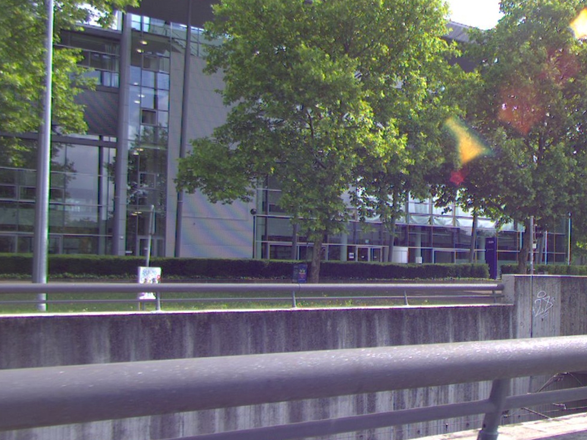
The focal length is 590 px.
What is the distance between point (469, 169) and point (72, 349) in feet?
74.7

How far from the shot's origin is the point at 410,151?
21.7 meters

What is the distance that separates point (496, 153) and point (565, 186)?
658 centimetres

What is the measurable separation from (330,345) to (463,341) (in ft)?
9.73

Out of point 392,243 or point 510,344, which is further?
point 392,243

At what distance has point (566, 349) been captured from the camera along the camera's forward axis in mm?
12418

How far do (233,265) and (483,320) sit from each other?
21872mm

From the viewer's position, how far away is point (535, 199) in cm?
2489

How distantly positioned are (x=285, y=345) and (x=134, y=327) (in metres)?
2.42

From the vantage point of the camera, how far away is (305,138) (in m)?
24.5

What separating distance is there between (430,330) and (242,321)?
375 cm

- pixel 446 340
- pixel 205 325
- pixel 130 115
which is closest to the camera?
pixel 205 325

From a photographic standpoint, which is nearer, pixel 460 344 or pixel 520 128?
pixel 460 344

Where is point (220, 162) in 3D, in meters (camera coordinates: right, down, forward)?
(-2.58, -2.02, 22.37)

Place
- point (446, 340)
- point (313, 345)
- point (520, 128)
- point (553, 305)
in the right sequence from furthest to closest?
point (520, 128), point (553, 305), point (446, 340), point (313, 345)

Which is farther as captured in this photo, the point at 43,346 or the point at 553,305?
the point at 553,305

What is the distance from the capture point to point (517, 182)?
25.0 meters

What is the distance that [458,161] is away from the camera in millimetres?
28588

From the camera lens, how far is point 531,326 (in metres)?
12.0

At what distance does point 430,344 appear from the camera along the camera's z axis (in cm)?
1108

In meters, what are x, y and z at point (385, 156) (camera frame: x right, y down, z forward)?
(3.59, -2.39, 22.72)

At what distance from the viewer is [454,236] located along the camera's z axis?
61.3 metres

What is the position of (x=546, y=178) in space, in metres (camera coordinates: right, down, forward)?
(11.56, -1.86, 25.57)
